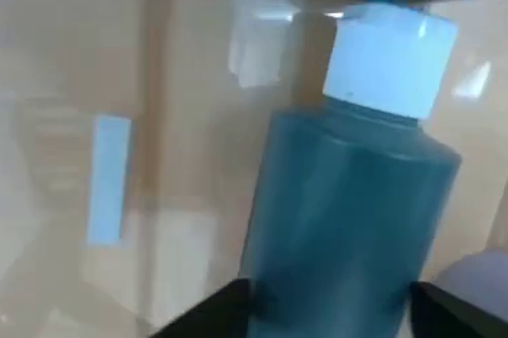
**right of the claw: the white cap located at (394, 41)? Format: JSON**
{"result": true}

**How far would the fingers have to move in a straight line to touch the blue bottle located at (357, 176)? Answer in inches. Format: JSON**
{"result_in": 1.4}

